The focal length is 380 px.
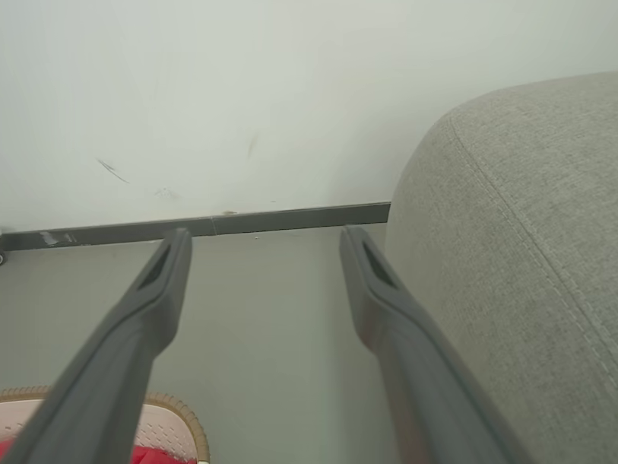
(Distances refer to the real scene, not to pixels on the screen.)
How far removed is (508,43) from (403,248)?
0.38 meters

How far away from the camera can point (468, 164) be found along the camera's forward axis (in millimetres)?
310

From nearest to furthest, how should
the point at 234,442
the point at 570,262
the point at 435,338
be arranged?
the point at 435,338 → the point at 570,262 → the point at 234,442

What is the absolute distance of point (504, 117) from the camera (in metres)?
0.32

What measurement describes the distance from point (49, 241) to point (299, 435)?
2.210 feet

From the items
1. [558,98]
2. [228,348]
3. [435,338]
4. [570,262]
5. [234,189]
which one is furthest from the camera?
[234,189]

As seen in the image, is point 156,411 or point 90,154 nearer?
point 156,411

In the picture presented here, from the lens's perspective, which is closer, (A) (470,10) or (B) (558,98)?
(B) (558,98)

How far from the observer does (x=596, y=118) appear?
0.922 feet

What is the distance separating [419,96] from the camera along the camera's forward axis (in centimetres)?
62.2

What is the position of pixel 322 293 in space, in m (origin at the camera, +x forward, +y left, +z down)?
(0.655, -0.024, 0.104)

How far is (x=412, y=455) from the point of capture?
0.07m

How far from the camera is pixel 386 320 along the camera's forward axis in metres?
0.09

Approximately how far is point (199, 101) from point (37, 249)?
0.52m

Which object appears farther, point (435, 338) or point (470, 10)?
point (470, 10)

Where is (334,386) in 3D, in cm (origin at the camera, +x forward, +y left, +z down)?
(53.1, -3.6, 21.5)

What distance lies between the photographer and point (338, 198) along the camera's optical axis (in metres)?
0.74

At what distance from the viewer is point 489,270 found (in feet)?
0.84

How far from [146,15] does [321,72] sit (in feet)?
0.87

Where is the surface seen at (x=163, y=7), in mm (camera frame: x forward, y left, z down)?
(516, 201, -313)

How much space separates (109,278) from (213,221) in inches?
9.34

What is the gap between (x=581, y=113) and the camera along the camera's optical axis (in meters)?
0.29

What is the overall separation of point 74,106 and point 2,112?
0.450ft
